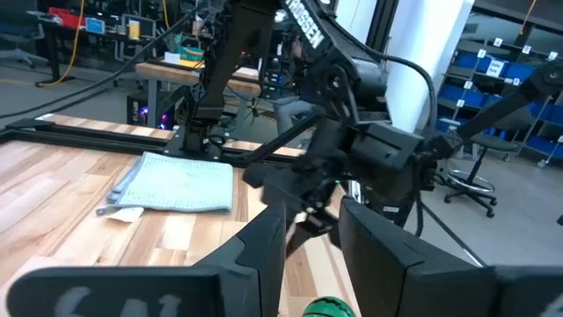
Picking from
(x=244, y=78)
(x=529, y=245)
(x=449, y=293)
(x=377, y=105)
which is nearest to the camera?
(x=449, y=293)

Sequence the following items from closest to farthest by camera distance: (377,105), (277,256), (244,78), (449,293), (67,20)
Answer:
(449,293) < (277,256) < (377,105) < (244,78) < (67,20)

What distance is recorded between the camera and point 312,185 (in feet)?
1.08

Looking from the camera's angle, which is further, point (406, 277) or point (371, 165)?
point (371, 165)

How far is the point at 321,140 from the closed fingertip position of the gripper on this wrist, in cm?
23.7

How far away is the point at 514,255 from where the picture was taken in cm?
229.9

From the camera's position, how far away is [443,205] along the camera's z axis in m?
2.96

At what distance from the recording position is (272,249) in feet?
0.23

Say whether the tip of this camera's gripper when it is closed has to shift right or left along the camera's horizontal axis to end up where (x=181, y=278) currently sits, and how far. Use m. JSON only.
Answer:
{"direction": "left", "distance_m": 0.023}

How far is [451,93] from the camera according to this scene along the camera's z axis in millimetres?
5000

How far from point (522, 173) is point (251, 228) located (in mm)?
6178

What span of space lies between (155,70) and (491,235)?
10.048 ft

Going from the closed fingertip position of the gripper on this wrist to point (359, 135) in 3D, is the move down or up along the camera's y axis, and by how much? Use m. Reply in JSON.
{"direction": "up", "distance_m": 0.049}

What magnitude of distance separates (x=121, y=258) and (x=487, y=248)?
2.77 m

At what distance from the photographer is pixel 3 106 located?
281.9cm

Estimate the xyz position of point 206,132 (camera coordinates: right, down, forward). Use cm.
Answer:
(-18.2, -6.9, 66.3)

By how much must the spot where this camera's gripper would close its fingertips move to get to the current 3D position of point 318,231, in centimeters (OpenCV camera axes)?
(3.0, 6.2, 22.8)

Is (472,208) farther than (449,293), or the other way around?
(472,208)

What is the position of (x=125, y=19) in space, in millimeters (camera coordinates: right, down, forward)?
(-2114, -1891, 3746)

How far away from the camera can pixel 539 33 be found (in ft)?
15.08

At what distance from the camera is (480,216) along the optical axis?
2871 millimetres

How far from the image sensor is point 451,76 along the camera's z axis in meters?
4.98

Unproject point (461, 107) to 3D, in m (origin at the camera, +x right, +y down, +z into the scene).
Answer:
(3.006, -0.925, 4.805)

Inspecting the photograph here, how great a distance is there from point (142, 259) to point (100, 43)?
4892 millimetres

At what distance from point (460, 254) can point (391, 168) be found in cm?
236.3

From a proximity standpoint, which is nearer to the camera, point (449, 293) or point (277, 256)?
point (449, 293)

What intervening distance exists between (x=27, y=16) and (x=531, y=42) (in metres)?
7.68
